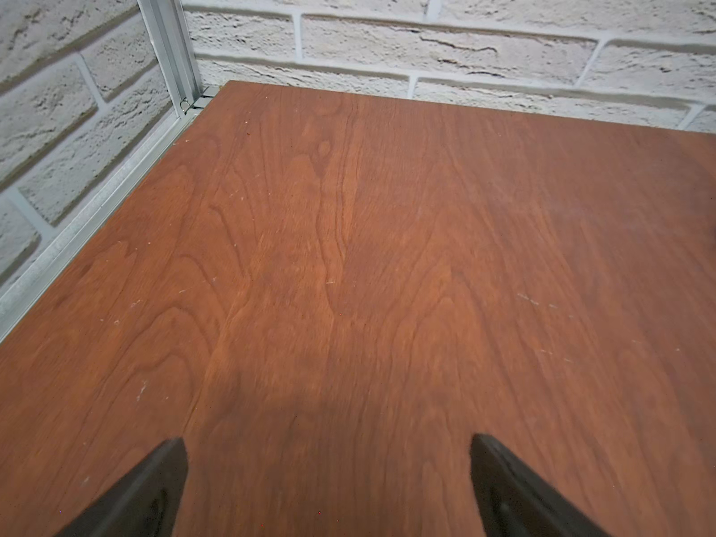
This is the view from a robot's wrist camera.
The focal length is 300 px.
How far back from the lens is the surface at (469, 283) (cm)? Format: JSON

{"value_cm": 20.6}

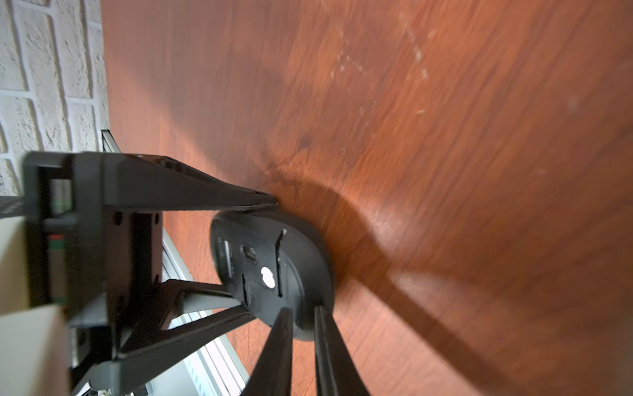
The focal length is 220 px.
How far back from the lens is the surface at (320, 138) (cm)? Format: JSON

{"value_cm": 11.5}

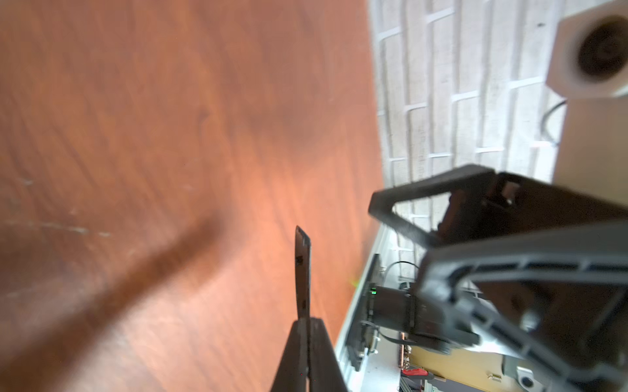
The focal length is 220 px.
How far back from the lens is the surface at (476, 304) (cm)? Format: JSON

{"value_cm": 9.5}

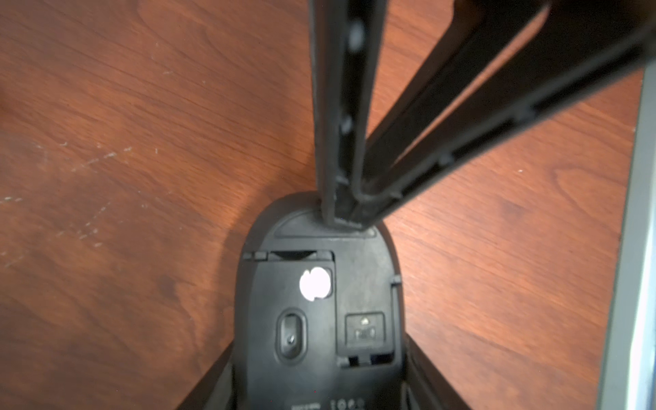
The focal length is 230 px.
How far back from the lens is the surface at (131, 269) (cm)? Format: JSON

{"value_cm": 9.6}

